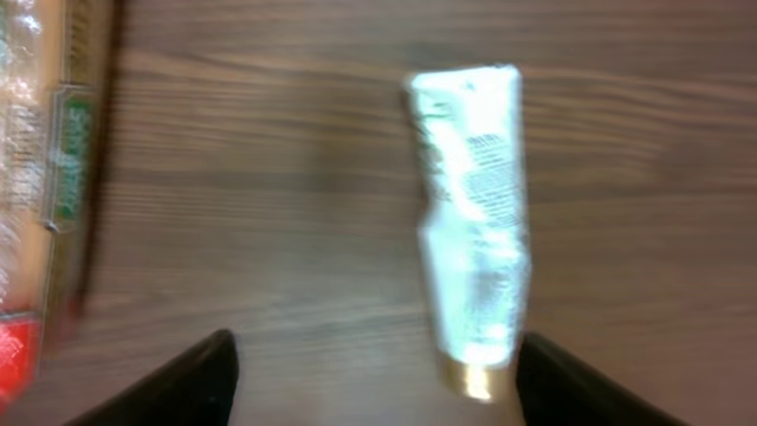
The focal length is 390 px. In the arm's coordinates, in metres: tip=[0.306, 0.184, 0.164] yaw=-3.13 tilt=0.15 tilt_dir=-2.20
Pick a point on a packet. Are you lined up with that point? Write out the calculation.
Packet: at (464, 99)
Spot straight below the gripper: (353, 185)
Error right in the picture ≈ 0.068 m
Error up in the picture ≈ 0.056 m
Picture right, in the arm's axes = (cos(yaw), sin(yaw)) = (cos(-3.13), sin(-3.13)) = (-1.000, -0.012)
Picture up, in the arm's axes = (-sin(yaw), cos(yaw)) = (0.012, -1.000)
Move = error right · picture right + error up · picture up = 0.068 · (-1.000, -0.012) + 0.056 · (0.012, -1.000) = (-0.067, -0.057) m
New position = tip + move = (0.306, 0.184) + (-0.067, -0.057) = (0.239, 0.127) m
Distance to move = √((-0.067)² + (-0.057)²) = 0.088 m
Lined up (within 0.02 m)? 0.088 ≥ 0.02, so no
